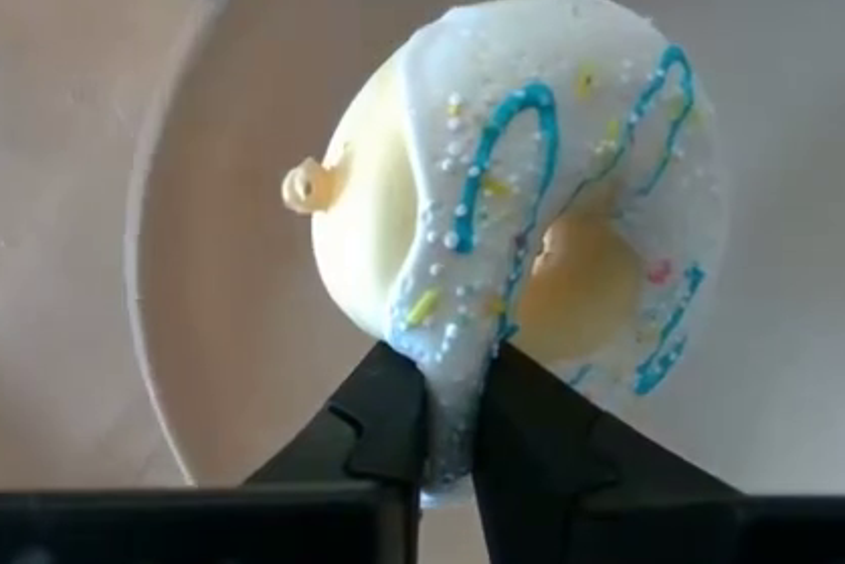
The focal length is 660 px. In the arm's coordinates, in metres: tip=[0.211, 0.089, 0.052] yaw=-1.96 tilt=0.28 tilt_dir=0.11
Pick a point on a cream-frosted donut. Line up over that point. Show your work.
Cream-frosted donut: pixel (532, 243)
Where the gripper would land: (468, 300)
Error right in the image ≈ 0.011 m
Error up in the image ≈ 0.022 m
Image right, in the arm's axes = (cos(yaw), sin(yaw)) = (cos(-1.96), sin(-1.96)) = (-0.379, -0.925)
Image up, in the arm's axes = (-sin(yaw), cos(yaw)) = (0.925, -0.379)
Move = error right × image right + error up × image up = 0.011 × (-0.379, -0.925) + 0.022 × (0.925, -0.379) = (0.016, -0.019) m
New position = tip + move = (0.211, 0.089) + (0.016, -0.019) = (0.227, 0.070) m
Distance to move = √(0.016² + (-0.019)²) = 0.025 m
Lined up before the move (within 0.02 m)? 0.025 ≥ 0.02, so no
